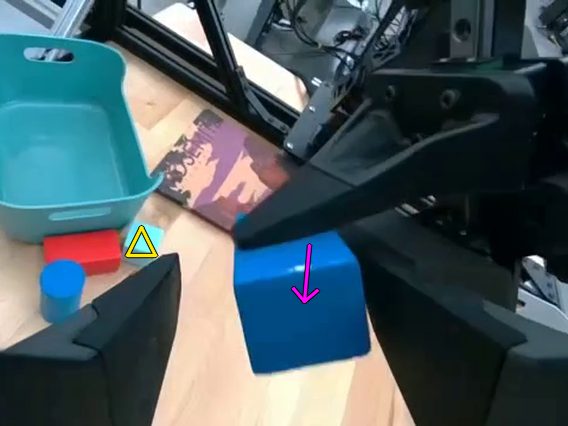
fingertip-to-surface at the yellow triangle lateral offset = left by 9 cm
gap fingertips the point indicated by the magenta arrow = 2 cm
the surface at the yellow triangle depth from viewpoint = 35 cm
